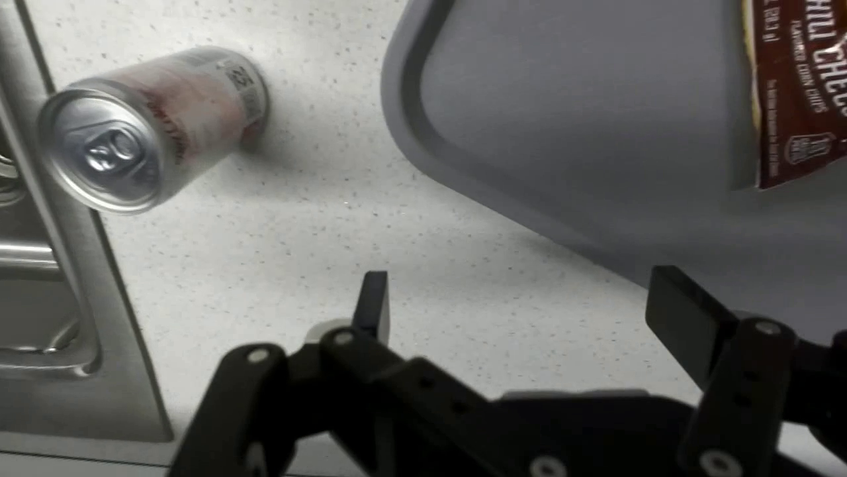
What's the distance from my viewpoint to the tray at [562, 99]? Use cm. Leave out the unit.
26.9
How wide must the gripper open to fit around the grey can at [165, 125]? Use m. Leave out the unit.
0.058
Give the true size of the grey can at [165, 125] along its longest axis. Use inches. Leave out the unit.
4.4
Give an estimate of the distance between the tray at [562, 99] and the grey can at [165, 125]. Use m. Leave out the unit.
0.197
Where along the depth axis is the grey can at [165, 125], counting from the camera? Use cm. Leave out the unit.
19.3
